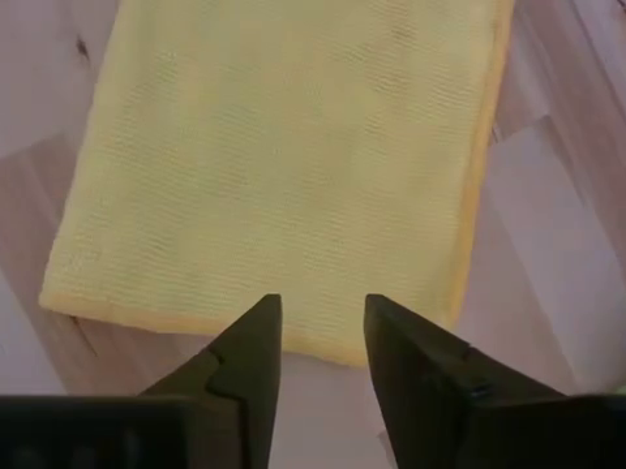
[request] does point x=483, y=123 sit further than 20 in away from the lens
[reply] No
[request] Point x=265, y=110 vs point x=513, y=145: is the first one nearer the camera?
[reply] Yes
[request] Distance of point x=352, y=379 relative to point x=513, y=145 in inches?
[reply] 4.6 in
